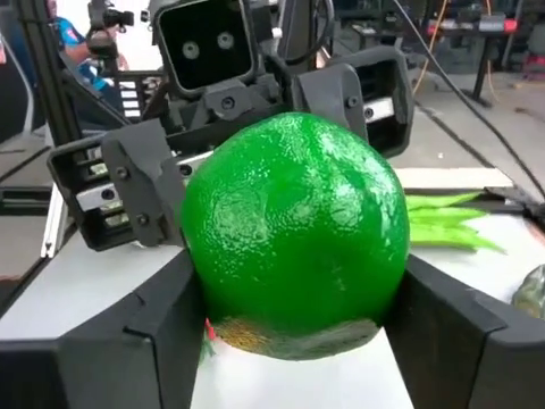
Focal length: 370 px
From the lens, pixel x=363, y=220 is about 8 cm away.
Measured from the camera, pixel x=190, y=125 is 19 cm away.
The vector from pixel x=522, y=326 to pixel x=359, y=102 has a length of 13 cm.
Measured in 3D, the distance from pixel x=190, y=125 to pixel x=517, y=71 is 503 cm.
Pixel x=245, y=133 is at a depth of 9 cm.
The camera depth at pixel x=522, y=326 is 6 cm.
As the crow flies, pixel x=140, y=191 to pixel x=245, y=133 is 9 cm.
Pixel x=140, y=191 has a depth from the camera of 17 cm.
